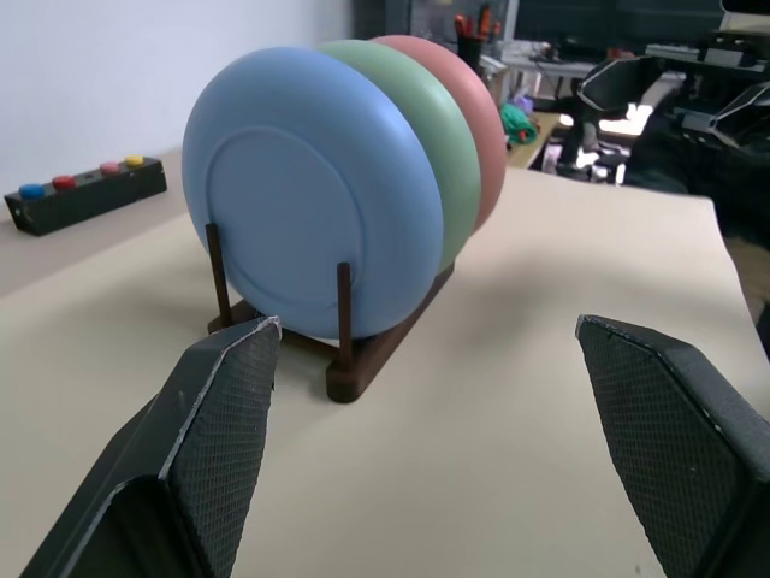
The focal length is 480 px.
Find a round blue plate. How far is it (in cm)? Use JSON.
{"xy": [308, 171], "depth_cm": 25.5}
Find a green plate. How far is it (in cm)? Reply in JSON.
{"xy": [421, 96], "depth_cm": 29.5}
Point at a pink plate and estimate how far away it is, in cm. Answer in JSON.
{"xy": [452, 72], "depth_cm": 35.2}
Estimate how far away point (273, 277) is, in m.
0.311
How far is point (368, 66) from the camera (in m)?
0.301
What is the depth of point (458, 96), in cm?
35.6
